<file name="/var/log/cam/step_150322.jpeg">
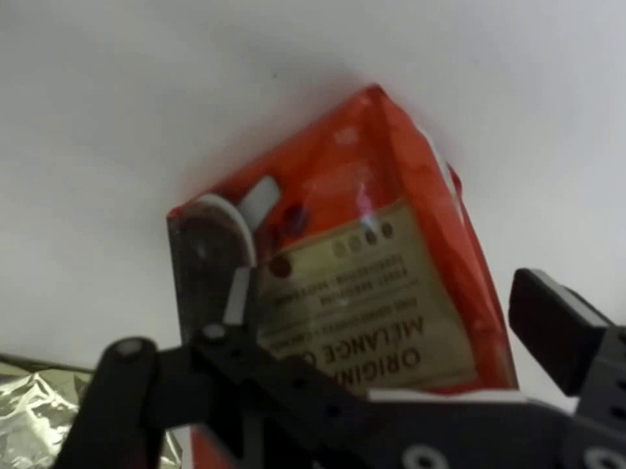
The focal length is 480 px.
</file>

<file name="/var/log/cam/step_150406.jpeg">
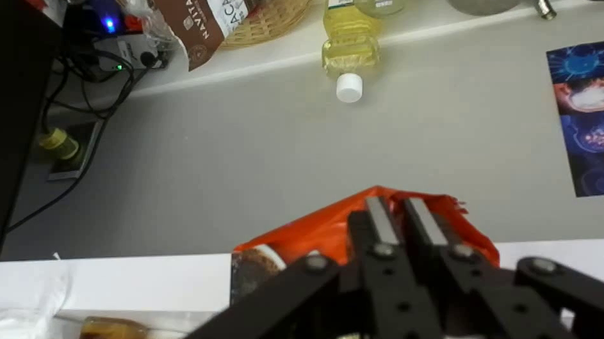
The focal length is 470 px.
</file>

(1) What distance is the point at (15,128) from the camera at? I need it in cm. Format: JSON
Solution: {"result_cm": 52.3}
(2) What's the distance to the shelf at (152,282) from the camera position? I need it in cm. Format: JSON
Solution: {"result_cm": 32.3}
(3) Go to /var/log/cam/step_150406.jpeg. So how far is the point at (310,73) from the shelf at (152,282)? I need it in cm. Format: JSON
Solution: {"result_cm": 39.0}
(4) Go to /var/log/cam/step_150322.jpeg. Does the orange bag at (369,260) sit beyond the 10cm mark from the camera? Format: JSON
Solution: {"result": true}
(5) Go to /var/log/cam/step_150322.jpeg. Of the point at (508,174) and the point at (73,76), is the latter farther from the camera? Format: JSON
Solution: {"result": false}
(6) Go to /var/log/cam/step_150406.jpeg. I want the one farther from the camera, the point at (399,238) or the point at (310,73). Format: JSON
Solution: {"result": "point at (310,73)"}
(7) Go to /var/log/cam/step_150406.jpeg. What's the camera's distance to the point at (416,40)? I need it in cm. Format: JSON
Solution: {"result_cm": 59.1}
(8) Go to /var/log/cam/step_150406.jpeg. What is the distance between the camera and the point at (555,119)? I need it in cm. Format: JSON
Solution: {"result_cm": 48.0}
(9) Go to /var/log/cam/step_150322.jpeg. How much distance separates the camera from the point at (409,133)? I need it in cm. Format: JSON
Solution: {"result_cm": 16.2}
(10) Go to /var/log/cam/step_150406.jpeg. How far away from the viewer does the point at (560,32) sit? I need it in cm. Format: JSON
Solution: {"result_cm": 52.3}
